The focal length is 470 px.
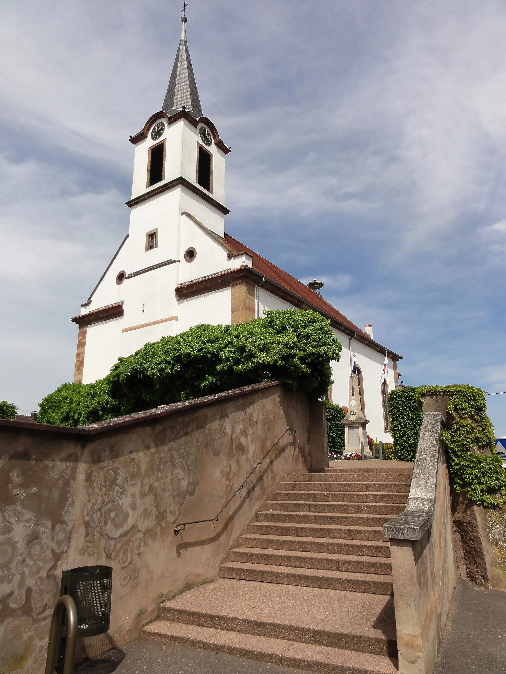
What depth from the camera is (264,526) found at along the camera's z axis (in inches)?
269

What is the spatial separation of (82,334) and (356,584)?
1964 centimetres

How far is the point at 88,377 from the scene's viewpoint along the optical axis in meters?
21.2

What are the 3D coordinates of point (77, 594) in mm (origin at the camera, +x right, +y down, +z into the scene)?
(-1390, 2046, 3705)

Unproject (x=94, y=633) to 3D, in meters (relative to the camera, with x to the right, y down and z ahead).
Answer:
(-1.22, 2.27, 3.57)

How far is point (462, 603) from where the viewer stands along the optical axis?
19.1ft

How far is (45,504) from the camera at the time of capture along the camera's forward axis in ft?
13.0

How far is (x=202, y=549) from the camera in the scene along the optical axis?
584cm

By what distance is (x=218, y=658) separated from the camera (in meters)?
4.18

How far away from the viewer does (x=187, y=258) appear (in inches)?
741

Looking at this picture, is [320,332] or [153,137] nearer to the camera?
[320,332]

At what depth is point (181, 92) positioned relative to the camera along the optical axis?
24.0 meters

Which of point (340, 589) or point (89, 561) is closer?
point (89, 561)

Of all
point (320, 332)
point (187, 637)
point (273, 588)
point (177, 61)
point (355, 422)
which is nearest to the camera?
point (187, 637)

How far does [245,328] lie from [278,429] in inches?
137

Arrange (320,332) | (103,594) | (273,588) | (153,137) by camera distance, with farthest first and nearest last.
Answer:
(153,137)
(320,332)
(273,588)
(103,594)

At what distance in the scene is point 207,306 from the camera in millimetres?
17453

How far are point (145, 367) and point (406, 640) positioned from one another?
1002 cm

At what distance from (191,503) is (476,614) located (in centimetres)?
355

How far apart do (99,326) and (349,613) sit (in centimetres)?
1922

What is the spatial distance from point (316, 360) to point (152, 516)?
521 centimetres

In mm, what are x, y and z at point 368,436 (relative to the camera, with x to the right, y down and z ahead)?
(5634, 4871, 22719)

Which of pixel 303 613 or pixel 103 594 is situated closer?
pixel 103 594
